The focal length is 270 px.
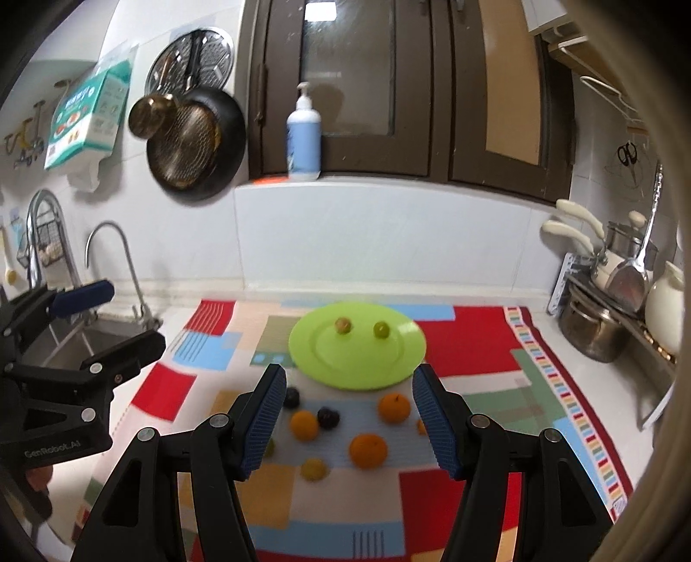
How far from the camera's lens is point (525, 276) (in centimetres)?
50.7

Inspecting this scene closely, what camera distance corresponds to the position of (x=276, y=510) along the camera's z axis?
0.194m

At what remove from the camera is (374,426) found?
0.973ft

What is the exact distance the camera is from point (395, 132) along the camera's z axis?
0.435 metres

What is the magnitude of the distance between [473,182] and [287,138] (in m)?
0.386

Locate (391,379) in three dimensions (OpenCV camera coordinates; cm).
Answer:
(5.6, 11.2, 34.8)

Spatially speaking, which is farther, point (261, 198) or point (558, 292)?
point (558, 292)

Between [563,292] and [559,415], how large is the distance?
0.327 m

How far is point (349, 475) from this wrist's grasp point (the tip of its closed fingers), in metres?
0.188

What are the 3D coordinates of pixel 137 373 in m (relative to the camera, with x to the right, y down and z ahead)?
(-0.109, 0.039, 0.100)

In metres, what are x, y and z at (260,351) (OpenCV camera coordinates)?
(-0.146, 0.089, 0.412)

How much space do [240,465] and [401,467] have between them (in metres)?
0.250

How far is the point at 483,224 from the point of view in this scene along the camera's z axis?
1.488ft

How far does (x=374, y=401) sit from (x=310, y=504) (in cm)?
16.3

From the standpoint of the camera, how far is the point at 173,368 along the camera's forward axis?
34.8 cm

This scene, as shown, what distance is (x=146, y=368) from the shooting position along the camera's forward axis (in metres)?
0.330

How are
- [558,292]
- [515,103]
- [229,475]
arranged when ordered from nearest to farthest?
[229,475], [515,103], [558,292]

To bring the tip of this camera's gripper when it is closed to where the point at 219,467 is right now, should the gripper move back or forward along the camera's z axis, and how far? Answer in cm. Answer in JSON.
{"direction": "back", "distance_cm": 7.6}

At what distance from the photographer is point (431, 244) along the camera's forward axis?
0.478 metres

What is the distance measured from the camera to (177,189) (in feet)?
1.253

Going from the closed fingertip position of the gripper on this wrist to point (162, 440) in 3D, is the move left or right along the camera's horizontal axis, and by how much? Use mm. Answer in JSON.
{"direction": "left", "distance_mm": 61}

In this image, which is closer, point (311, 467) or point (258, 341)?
point (311, 467)

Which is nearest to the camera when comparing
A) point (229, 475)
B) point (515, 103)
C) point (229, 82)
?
point (229, 475)

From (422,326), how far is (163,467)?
0.470m

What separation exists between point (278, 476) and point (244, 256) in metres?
0.397

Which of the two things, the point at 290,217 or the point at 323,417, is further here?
the point at 290,217

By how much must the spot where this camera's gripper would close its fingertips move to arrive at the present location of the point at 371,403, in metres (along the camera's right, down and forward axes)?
(0.028, 0.104, 0.201)
